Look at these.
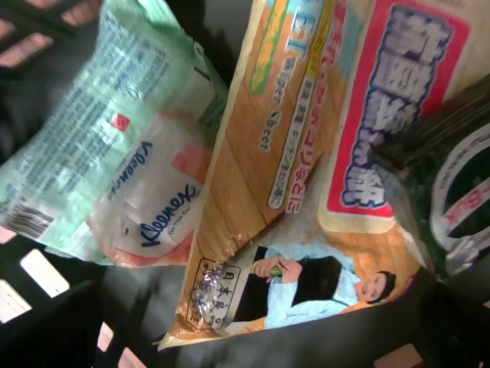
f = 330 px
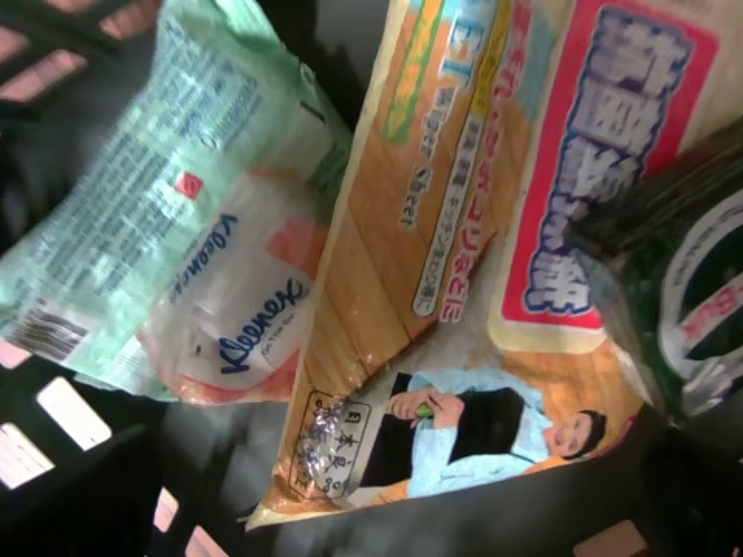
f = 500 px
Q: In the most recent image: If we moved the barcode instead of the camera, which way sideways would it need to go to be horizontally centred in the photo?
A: right
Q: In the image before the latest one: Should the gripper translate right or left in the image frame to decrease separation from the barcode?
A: left
